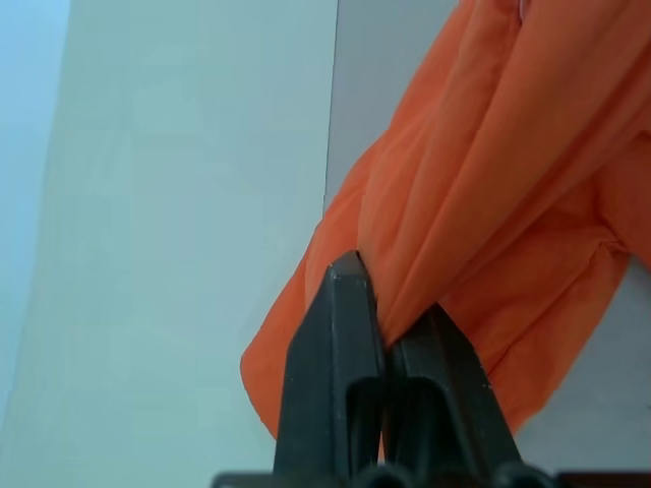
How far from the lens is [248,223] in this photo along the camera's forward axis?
30.4 centimetres

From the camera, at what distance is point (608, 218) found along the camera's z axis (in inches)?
4.88

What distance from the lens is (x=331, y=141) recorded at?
27.6 centimetres

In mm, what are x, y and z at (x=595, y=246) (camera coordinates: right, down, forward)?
(84, 1, 124)

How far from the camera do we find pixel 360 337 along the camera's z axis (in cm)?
6.3

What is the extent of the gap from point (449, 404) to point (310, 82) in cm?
27.9

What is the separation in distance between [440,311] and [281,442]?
3.3 cm

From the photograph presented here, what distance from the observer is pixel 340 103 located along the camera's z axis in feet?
0.909

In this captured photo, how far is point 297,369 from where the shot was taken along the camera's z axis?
6.2cm

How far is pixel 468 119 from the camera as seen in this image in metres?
0.066

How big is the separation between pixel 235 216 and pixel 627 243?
0.250m

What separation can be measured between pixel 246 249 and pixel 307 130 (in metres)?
0.098

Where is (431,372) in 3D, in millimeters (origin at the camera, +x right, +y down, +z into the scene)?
(16, 19, 61)

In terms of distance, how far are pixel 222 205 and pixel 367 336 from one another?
27.6 cm

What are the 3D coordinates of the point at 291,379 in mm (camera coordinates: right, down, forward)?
(-5, 21, 62)

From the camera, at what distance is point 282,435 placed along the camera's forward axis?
0.058 metres

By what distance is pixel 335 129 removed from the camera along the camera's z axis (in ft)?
0.904

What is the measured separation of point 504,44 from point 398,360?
2.20 inches
